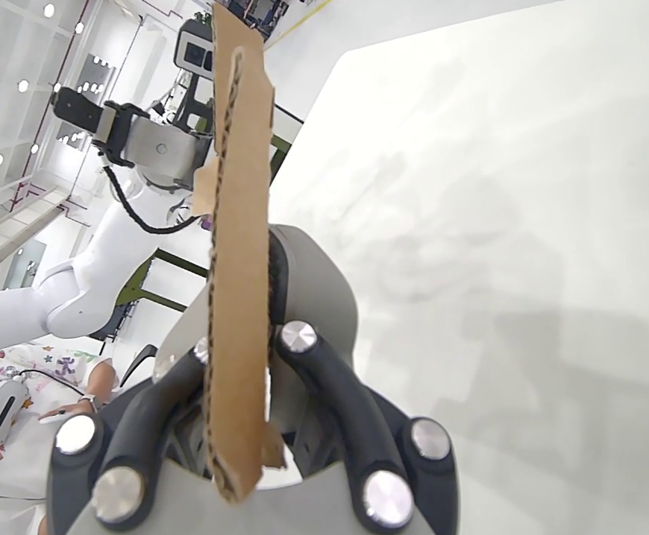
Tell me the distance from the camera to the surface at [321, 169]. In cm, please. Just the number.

52.7

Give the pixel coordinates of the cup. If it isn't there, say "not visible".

not visible

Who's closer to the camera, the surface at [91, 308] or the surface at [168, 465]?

surface at [168, 465]

